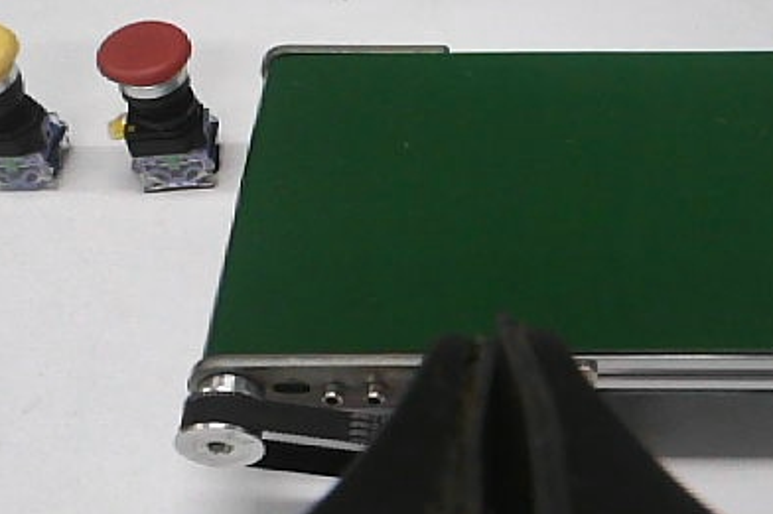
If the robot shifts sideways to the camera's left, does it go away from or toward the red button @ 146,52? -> toward
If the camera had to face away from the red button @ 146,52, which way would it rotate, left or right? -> right
